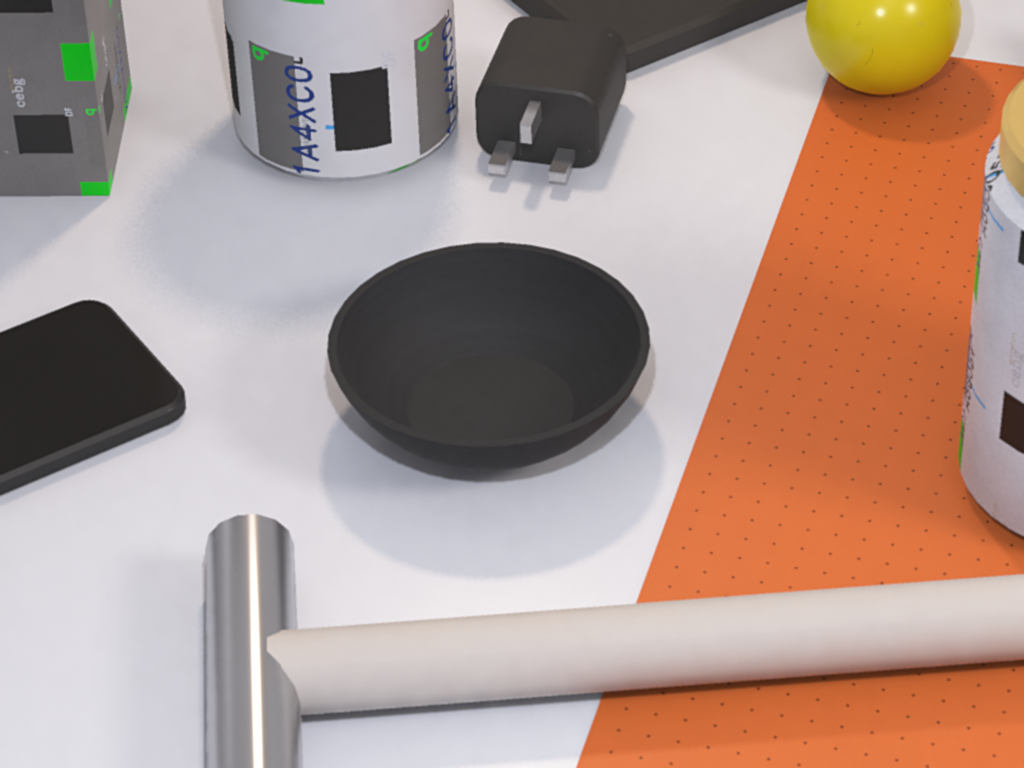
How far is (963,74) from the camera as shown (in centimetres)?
112.9

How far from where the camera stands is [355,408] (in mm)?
948

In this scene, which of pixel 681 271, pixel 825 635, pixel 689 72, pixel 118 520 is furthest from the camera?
pixel 689 72

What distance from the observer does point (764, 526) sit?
94.2 centimetres

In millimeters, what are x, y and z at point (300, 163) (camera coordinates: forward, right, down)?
(1078, -75, -78)

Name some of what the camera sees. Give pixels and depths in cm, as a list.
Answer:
- charger [542,98]: 107.3 cm

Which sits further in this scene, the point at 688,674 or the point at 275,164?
the point at 275,164

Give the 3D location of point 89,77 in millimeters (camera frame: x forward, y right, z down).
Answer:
(1050, -146, -106)

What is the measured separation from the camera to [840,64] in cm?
109.6

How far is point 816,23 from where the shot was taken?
1.097 m

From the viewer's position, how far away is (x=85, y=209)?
1078 millimetres

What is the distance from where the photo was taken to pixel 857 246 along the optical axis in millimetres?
1050

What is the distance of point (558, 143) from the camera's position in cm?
108.3

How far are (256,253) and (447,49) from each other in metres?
0.101

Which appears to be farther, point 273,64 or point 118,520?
point 273,64

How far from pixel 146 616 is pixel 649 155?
28.3 centimetres

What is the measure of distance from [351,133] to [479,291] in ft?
0.312

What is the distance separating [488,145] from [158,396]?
6.91 inches
